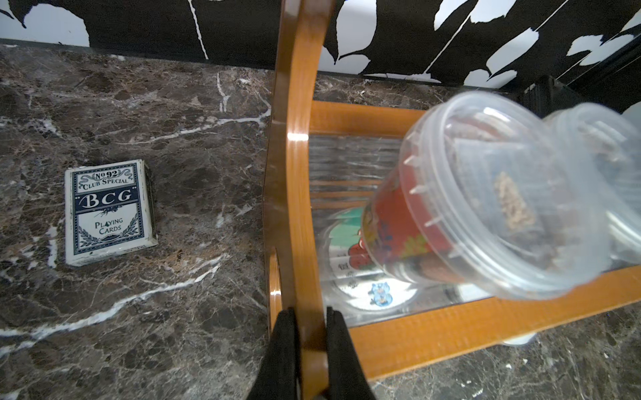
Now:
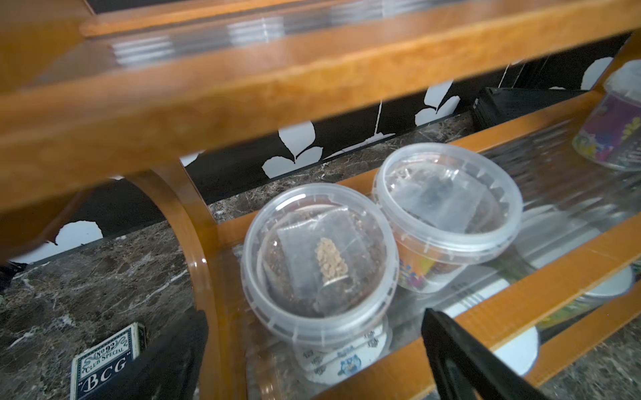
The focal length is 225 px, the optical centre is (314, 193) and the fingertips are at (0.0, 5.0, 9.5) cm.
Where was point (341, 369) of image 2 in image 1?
[371, 291]
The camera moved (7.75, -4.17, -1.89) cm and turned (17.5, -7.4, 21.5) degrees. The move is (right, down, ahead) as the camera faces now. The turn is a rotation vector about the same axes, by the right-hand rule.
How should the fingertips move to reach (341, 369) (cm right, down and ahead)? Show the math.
Same point in image 1: (371, 291)
Lens distortion: small
With the camera's turn undone = (371, 291) rotated by (-17.5, 7.4, -21.5) degrees = (474, 352)
Parallax in x = 474 - 341 = 133 px
Pixels from centre = 474 - 314 = 160 px
Depth = (focal length * move right - pixels from centre * move ahead) / parallax = (225 * 7.75 - 160 * (-1.89)) / 133 = (1743.75 - (-302.4)) / 133 = 2046.15 / 133 = 15.4 cm
Right of the camera ~ 1.8 cm
Down from the camera ~ 11.4 cm
Offset = (right, down, depth) - fingertips = (1.8, 11.4, 15.4) - (0.0, 5.0, 9.5) = (1.8, 6.4, 5.9) cm
Between the fingers? no
